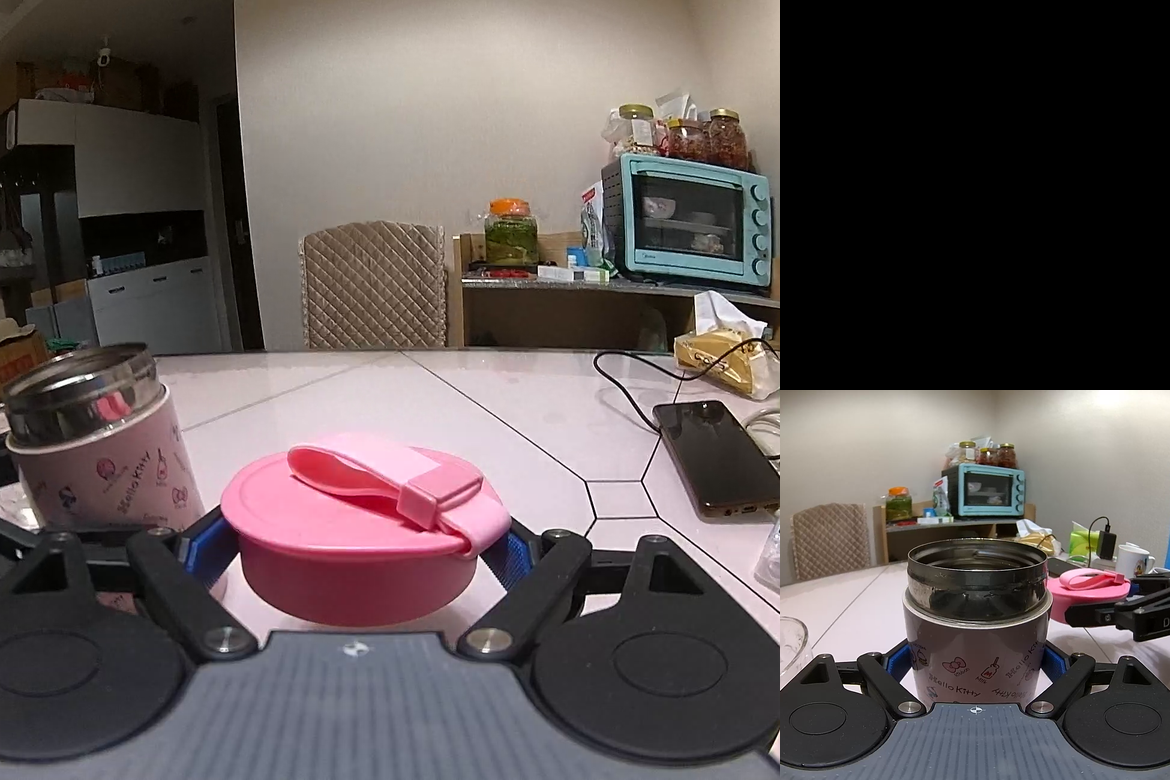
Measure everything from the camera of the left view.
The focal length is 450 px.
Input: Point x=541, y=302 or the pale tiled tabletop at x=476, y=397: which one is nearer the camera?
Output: The pale tiled tabletop at x=476, y=397.
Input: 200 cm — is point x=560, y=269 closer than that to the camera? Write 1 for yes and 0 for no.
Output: 1
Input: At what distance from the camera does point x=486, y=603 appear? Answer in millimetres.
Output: 194 mm.
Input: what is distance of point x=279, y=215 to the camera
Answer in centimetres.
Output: 139.2 cm.
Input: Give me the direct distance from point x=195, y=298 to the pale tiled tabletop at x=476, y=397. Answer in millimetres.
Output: 2830 mm.
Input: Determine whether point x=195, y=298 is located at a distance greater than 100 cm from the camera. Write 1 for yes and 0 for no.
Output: 1
